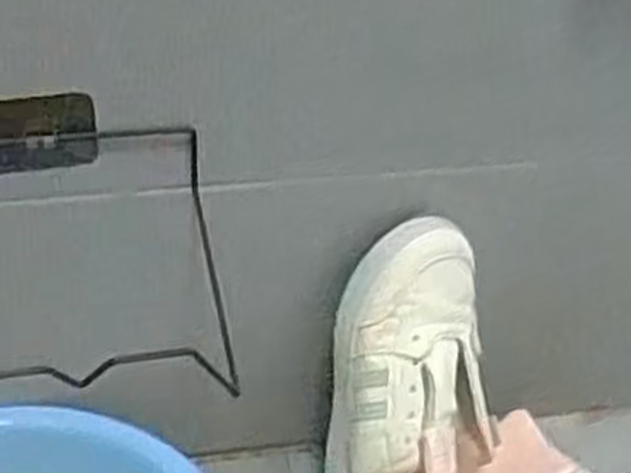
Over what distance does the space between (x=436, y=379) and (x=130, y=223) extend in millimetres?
234

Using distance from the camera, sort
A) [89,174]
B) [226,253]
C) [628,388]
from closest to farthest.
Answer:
[89,174] → [226,253] → [628,388]

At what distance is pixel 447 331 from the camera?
0.753 m

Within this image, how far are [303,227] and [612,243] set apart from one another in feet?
0.916

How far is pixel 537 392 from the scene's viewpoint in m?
0.954

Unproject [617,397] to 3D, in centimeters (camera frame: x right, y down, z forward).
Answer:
(26.5, 14.1, 97.0)

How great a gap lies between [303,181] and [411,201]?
0.087 meters

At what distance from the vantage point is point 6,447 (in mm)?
776

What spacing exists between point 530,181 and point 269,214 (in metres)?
0.201

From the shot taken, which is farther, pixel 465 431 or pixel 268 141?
pixel 465 431

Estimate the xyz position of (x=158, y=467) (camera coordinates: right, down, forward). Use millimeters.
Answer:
(-113, 166, 763)

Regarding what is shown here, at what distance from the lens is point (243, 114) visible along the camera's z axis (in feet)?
2.234

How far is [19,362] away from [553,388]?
0.466 meters

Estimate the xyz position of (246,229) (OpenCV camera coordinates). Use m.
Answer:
(-0.048, -0.005, 0.741)

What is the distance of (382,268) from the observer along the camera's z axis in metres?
0.755

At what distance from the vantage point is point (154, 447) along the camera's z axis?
766mm

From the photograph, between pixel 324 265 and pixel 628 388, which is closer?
pixel 324 265

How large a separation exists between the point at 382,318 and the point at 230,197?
13.7cm

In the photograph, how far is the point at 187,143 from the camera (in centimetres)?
67.8

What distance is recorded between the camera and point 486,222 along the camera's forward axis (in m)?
0.822

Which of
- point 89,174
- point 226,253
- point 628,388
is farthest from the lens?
point 628,388

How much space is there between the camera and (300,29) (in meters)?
0.672

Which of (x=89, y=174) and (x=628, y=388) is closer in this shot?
(x=89, y=174)
